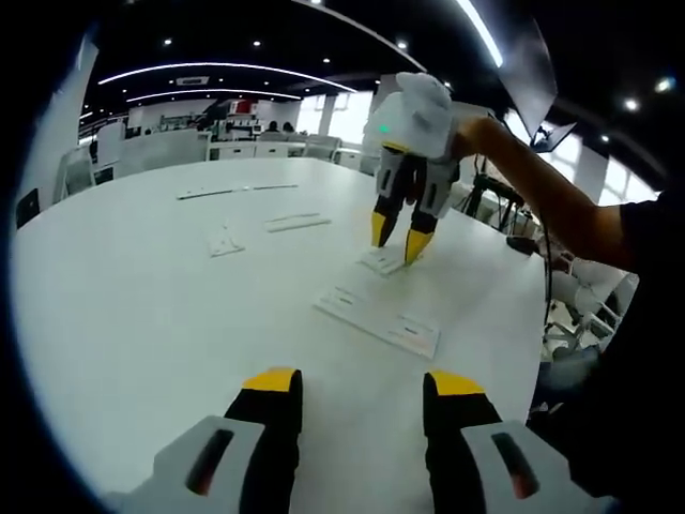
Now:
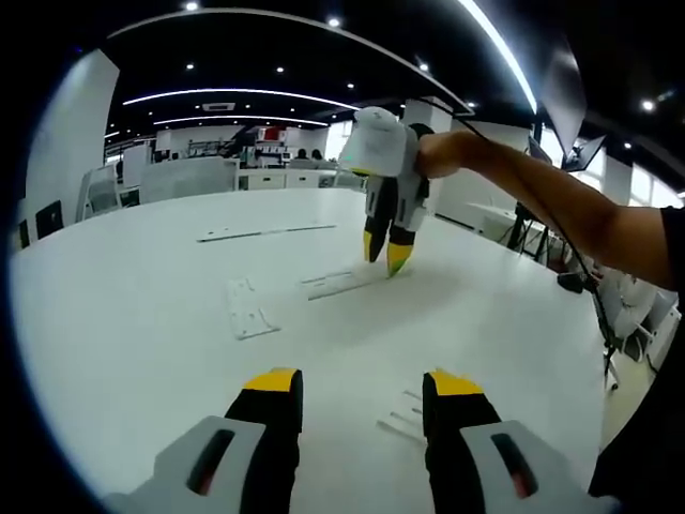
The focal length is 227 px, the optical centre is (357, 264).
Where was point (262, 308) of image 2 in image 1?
[233, 239]
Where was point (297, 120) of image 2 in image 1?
[270, 93]
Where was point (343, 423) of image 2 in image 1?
[287, 307]
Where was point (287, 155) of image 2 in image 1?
[258, 128]
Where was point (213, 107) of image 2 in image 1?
[187, 81]
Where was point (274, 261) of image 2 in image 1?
[243, 210]
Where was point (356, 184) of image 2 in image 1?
[324, 156]
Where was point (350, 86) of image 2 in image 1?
[326, 60]
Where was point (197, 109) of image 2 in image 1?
[171, 84]
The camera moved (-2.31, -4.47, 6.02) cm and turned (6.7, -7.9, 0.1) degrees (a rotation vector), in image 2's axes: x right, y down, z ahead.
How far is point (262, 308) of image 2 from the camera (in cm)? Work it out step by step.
In image 1: (233, 239)
Lens distortion: too large to triangulate
Depth by eye ≈ 20.9 cm
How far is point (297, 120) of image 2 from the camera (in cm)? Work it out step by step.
In image 1: (270, 93)
Lens distortion: too large to triangulate
Depth by eye ≈ 535.7 cm
